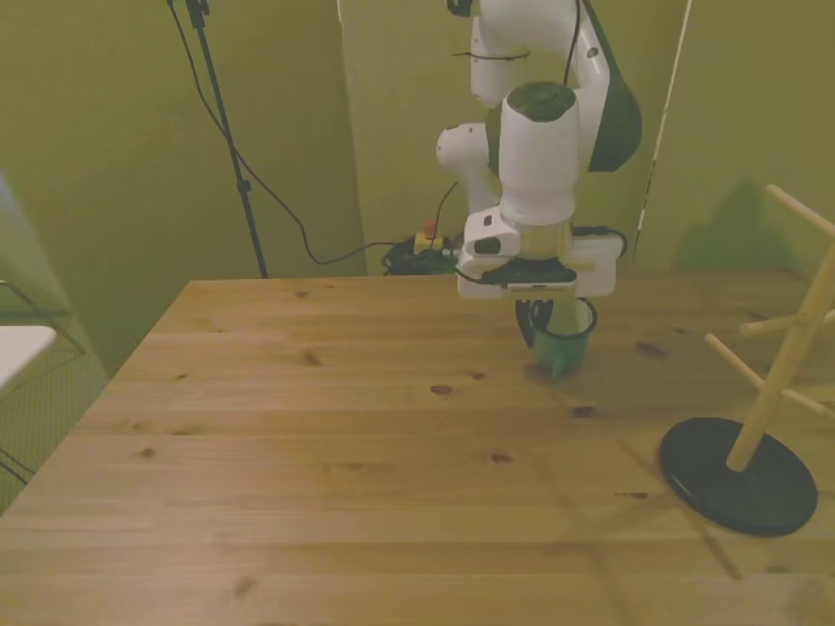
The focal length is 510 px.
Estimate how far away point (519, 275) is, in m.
0.640
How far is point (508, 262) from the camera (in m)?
0.627
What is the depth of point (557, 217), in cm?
56.0
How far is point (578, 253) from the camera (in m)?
0.609
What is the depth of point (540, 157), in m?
0.512
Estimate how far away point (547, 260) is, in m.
0.609
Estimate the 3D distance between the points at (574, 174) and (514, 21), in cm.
27.7
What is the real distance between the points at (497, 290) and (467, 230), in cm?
9.0
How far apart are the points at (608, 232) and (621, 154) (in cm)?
8.9
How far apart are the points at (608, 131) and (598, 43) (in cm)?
13.6
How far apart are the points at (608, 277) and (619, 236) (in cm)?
5.1
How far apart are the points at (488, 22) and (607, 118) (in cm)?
25.1
